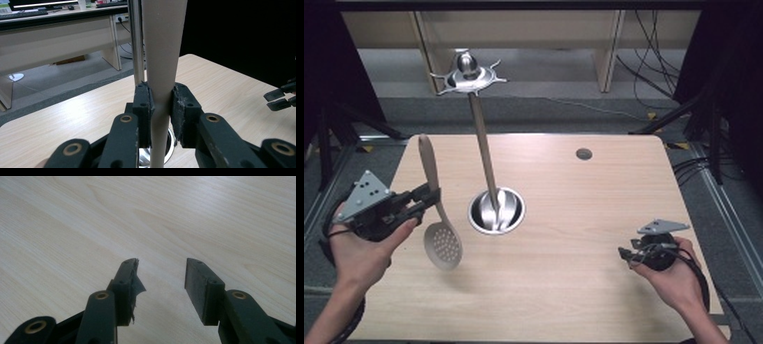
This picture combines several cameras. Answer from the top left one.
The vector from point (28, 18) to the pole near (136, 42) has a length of 106.8 centimetres.
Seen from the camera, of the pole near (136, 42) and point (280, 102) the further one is point (280, 102).
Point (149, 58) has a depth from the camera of 8.3 centimetres.
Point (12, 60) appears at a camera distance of 130.6 centimetres.
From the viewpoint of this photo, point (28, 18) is 92.7 centimetres away.
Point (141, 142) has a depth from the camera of 8.2 centimetres.
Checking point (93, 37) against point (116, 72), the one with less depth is point (93, 37).
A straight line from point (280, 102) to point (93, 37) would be 165.8 centimetres long.
